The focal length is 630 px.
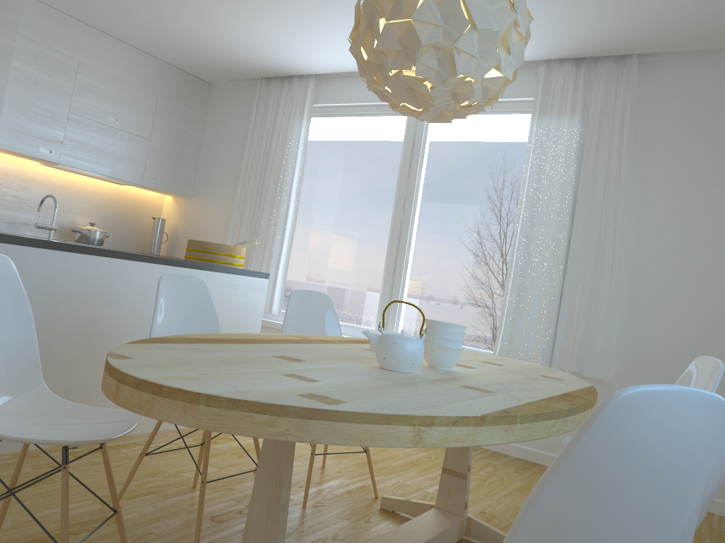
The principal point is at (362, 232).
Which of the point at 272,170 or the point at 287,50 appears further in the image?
the point at 272,170

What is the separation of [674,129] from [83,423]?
3695 mm

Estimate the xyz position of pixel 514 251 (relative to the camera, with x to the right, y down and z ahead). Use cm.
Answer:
(105, 13, 433)

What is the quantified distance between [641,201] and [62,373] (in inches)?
136

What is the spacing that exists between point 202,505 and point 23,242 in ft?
4.65

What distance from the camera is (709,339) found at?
12.0ft

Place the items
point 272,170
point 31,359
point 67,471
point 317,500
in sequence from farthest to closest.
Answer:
point 272,170 → point 317,500 → point 31,359 → point 67,471

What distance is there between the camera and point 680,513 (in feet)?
2.88

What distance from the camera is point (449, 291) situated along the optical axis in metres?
4.67

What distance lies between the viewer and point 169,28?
4.87 m

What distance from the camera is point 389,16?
2.03 meters

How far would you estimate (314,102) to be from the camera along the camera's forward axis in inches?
217

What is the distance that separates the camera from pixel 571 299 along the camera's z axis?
159 inches

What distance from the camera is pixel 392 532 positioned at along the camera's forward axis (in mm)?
2284

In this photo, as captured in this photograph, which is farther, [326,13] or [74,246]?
[326,13]

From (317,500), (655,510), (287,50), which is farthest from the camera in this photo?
(287,50)

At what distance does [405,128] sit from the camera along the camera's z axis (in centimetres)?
506

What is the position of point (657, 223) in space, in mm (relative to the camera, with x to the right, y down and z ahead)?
(1839, -56, 3908)

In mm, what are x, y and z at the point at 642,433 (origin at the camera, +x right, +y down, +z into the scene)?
(356, 256, 797)

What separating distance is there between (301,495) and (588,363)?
2053 millimetres

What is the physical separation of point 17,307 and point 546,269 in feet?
10.4

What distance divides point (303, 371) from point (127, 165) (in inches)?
174

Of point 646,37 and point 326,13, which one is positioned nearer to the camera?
point 646,37
